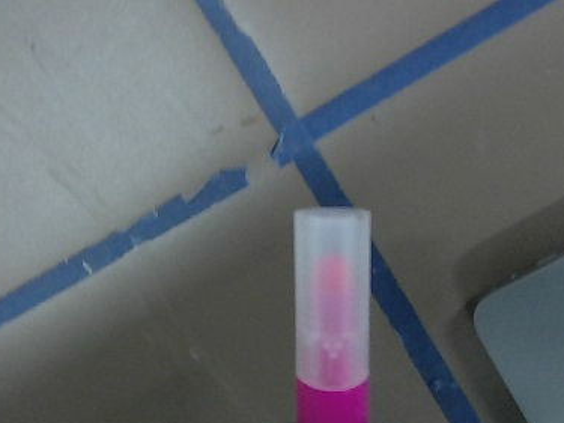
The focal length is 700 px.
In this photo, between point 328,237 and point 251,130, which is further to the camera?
point 251,130

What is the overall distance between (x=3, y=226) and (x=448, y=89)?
0.560 ft

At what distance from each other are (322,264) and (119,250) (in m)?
0.133

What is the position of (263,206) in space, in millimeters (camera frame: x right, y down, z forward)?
(-7, -2, 253)

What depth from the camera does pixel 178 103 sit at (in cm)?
25.2

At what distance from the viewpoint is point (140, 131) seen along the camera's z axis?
0.834 feet

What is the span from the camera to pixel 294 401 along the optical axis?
25.9cm

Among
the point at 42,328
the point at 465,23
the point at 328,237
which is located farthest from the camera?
the point at 42,328

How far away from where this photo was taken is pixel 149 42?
251 millimetres

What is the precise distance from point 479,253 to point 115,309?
13.5cm

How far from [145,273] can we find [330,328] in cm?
12.9

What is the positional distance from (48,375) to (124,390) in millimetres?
30

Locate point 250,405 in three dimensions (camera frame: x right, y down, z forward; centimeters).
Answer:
(-1.2, 7.3, 26.1)

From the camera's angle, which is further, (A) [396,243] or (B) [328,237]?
(A) [396,243]

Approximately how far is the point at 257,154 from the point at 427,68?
67 millimetres

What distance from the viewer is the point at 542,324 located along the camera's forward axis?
0.240 metres

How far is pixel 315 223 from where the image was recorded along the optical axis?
14.5 cm

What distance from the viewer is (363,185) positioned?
249 millimetres

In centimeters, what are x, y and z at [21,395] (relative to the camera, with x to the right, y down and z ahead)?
(-10.0, 7.1, 26.8)

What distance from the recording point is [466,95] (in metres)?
0.244

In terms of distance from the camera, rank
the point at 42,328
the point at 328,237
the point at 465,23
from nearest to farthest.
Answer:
the point at 328,237 → the point at 465,23 → the point at 42,328

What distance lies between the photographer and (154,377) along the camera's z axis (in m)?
0.263

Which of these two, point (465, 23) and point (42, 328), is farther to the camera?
point (42, 328)
